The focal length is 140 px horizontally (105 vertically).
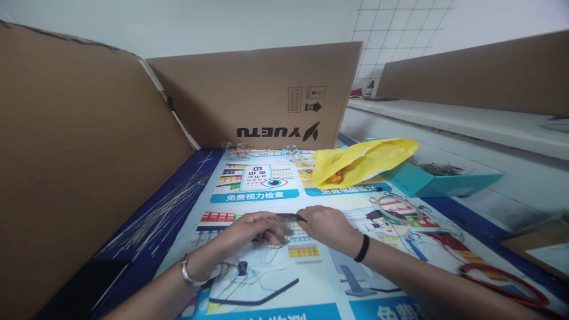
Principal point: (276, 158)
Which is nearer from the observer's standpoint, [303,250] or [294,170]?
[303,250]

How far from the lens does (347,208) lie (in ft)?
1.145

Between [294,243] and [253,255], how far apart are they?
0.083 metres

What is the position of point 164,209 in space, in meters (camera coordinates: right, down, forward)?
(-0.301, 0.181, 0.378)

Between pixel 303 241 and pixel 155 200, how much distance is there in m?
0.425

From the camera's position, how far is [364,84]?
98.5 cm

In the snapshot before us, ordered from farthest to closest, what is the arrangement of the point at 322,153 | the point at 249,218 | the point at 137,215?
1. the point at 322,153
2. the point at 137,215
3. the point at 249,218

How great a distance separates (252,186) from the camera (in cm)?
44.2

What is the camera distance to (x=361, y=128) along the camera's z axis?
81.1 cm

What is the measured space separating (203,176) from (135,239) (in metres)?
0.252

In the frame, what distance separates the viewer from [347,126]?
942mm

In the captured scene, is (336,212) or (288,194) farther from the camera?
(288,194)

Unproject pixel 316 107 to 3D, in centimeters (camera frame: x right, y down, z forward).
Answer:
(14.7, -24.6, 51.2)

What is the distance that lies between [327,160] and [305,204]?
21.6cm

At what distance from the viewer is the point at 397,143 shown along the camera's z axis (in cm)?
38.1

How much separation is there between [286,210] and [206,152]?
54.5 centimetres

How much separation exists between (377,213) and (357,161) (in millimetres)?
193

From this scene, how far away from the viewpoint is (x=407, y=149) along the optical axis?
0.362m

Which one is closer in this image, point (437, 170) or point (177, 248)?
point (177, 248)

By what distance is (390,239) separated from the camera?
279mm

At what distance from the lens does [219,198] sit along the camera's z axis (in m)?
0.402

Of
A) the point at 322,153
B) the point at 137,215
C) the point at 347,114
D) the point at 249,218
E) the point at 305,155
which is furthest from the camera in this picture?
the point at 347,114

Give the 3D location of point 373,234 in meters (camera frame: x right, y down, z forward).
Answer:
(0.202, 0.207, 0.289)
